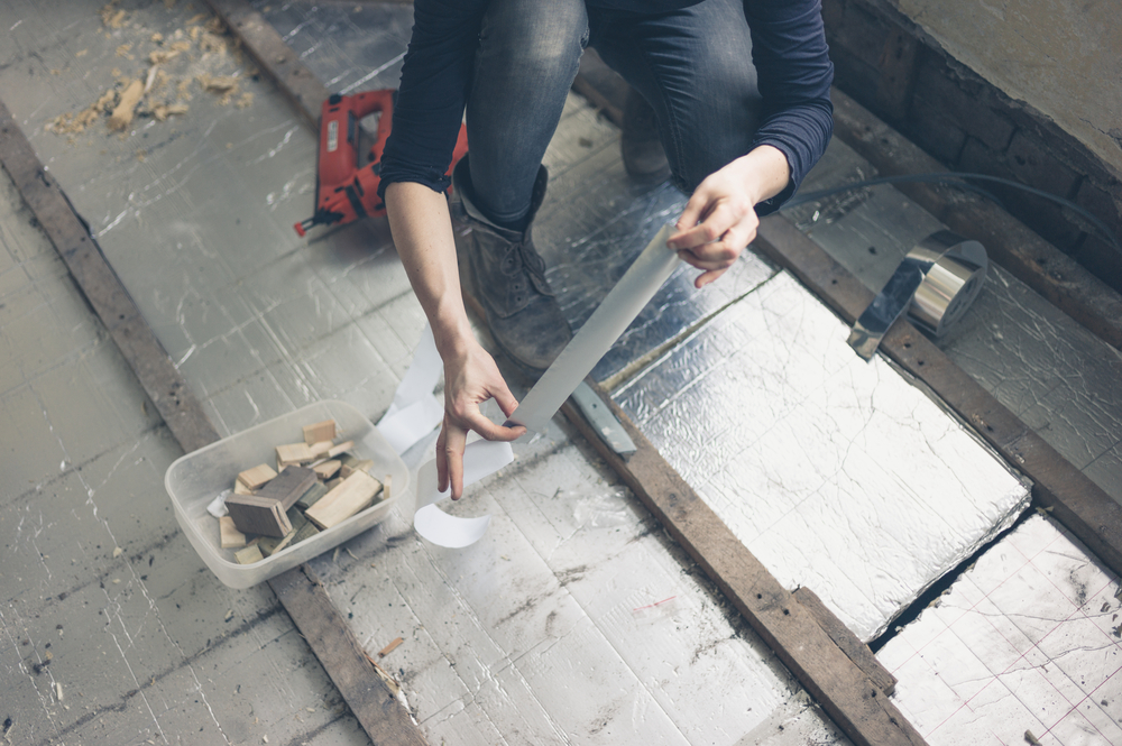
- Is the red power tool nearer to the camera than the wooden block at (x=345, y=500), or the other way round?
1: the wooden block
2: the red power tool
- 1: the wooden block
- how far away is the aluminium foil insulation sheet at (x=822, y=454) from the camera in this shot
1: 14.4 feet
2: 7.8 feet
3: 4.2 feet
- 3: 4.2 feet
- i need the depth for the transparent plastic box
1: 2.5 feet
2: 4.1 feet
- 2: 4.1 feet
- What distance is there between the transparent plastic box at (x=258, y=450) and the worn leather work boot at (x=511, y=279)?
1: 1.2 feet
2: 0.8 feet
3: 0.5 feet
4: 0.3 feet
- 1: 1.2 feet
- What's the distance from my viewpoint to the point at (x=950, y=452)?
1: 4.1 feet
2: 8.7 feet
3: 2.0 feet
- 1: 4.1 feet
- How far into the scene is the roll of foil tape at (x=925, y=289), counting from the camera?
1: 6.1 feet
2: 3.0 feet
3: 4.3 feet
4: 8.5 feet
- 3: 4.3 feet
